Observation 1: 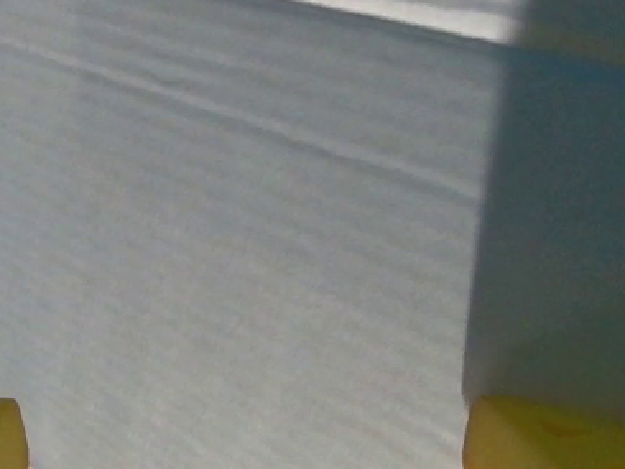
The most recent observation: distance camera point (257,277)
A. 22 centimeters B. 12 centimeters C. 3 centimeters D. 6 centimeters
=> B
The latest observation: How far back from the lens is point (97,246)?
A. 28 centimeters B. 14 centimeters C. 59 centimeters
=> B
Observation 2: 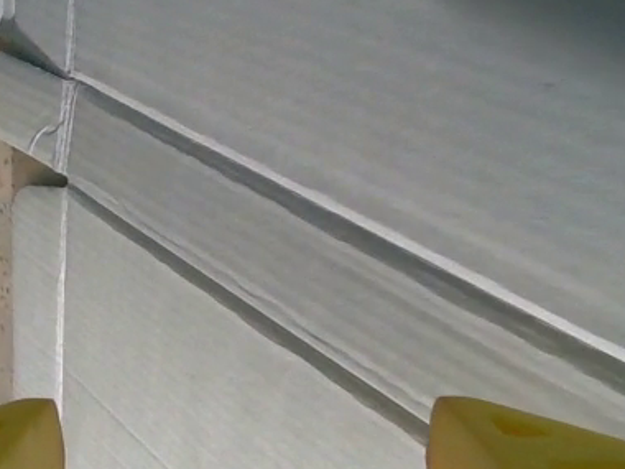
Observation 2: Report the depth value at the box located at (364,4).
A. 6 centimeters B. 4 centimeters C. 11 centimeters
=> C
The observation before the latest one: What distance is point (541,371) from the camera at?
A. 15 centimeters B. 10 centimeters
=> B
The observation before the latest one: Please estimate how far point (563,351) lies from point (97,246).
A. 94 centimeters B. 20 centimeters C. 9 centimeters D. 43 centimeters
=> C
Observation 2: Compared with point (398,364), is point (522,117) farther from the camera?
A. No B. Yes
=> A
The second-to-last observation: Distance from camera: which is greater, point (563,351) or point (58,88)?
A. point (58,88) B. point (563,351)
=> A
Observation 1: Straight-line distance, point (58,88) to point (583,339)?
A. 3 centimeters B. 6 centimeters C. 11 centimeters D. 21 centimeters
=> C
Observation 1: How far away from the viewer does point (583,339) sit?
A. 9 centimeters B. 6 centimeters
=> A
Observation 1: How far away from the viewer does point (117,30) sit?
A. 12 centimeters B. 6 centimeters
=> A
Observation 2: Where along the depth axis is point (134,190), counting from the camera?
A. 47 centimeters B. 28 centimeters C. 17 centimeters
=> C
